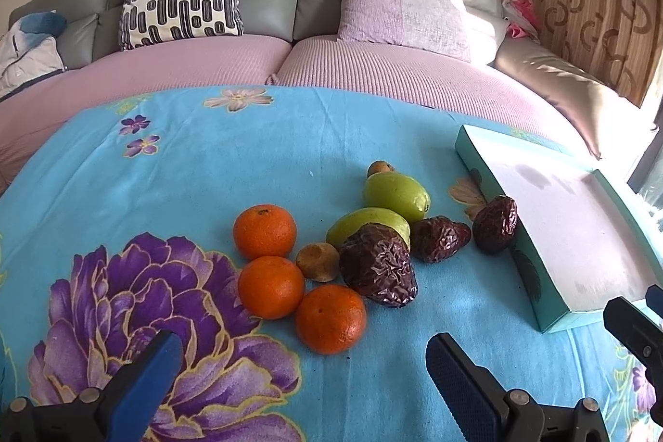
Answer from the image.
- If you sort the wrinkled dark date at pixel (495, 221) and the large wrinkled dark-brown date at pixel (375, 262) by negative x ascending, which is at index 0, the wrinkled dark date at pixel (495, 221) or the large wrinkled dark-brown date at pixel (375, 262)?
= the wrinkled dark date
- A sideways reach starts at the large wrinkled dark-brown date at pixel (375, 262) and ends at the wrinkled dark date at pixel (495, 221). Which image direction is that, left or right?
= right
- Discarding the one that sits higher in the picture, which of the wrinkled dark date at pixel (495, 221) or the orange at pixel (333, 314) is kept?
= the orange
